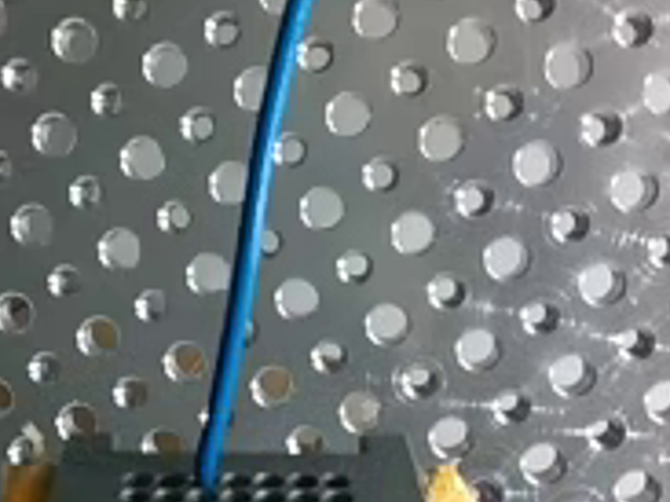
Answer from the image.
Give me the depth of the surface at (280, 155). 23.5cm.
What's the depth to the surface at (342, 188)? 23.6cm.
What depth does the camera see the surface at (360, 152) at? 23.6cm.
am i right that the surface at (459, 412) is further from camera than the surface at (335, 492)
True or false? True.
What's the camera's distance to the surface at (503, 386)? 23.9cm.
Estimate, in the real 3D scene, the distance from the surface at (459, 412) to the surface at (594, 42). 8.1cm.
Checking: how far is the surface at (335, 492) from the surface at (342, 188)? 12.5cm.
Tell me how far into the scene the surface at (594, 42) sits, measured from the camera. 23.5cm.
